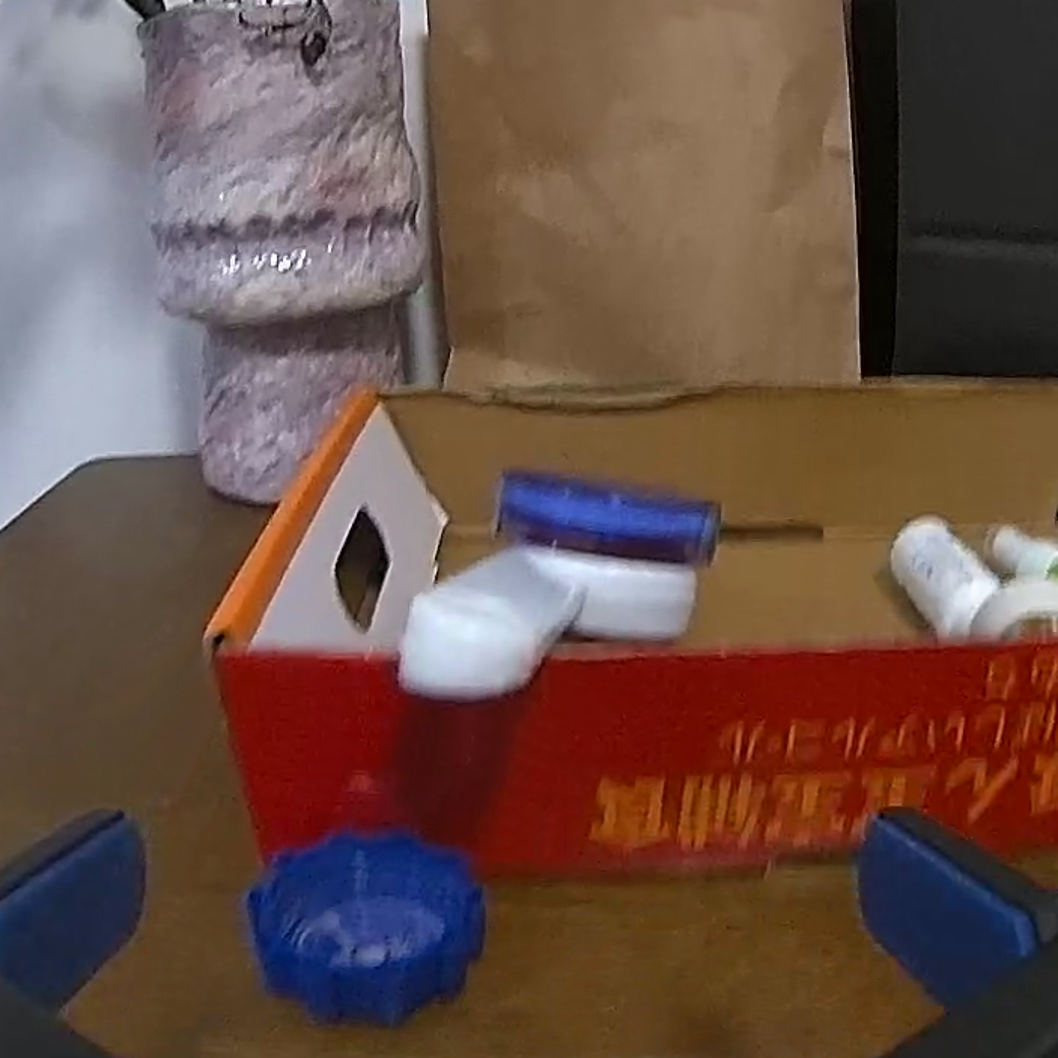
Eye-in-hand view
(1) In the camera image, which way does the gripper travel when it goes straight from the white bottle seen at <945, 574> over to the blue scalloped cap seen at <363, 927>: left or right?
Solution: left
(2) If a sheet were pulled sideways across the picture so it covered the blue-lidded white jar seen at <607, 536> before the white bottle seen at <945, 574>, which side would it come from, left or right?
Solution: left
